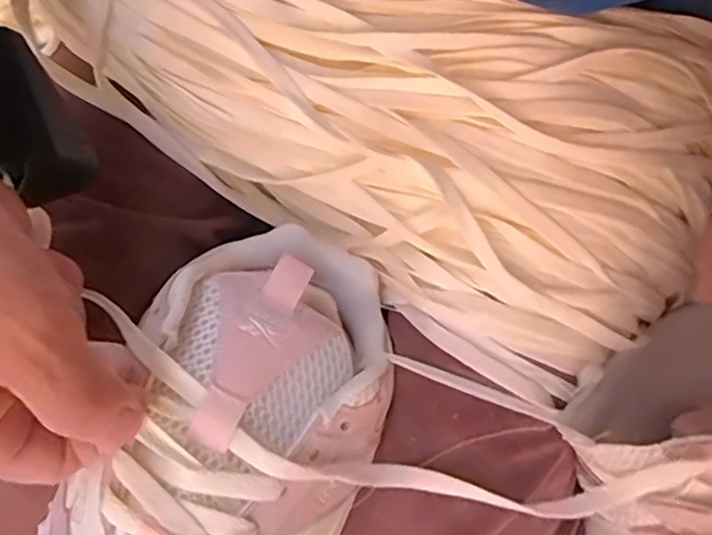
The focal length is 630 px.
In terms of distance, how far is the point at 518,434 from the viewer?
0.288 meters

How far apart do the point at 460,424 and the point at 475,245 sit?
0.075 metres

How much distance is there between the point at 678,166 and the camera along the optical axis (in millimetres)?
288

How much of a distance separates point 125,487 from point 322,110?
0.166m

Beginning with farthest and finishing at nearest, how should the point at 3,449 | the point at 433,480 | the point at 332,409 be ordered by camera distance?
1. the point at 433,480
2. the point at 332,409
3. the point at 3,449

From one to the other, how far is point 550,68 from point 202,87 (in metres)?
0.153

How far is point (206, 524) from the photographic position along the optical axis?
0.231m

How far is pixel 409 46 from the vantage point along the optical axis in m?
0.268

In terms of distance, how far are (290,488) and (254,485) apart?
13 mm

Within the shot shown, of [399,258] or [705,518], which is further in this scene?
[399,258]

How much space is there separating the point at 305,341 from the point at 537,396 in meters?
0.107

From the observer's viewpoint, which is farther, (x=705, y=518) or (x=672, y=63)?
(x=672, y=63)

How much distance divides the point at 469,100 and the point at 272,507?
0.181m

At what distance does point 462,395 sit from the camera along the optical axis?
0.946ft

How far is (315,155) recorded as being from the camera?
281 millimetres

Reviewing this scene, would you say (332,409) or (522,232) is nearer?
(332,409)

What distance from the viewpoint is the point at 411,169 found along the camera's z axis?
0.274 m

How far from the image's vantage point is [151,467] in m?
0.232

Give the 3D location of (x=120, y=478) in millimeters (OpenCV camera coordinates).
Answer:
(-84, 72, 232)

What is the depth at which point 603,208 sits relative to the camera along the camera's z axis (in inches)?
11.19

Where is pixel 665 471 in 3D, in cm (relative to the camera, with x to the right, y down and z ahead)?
(11.2, 7.2, 25.5)

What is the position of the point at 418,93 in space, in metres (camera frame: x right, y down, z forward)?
(0.028, -0.079, 0.277)

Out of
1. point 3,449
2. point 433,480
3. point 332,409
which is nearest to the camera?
point 3,449
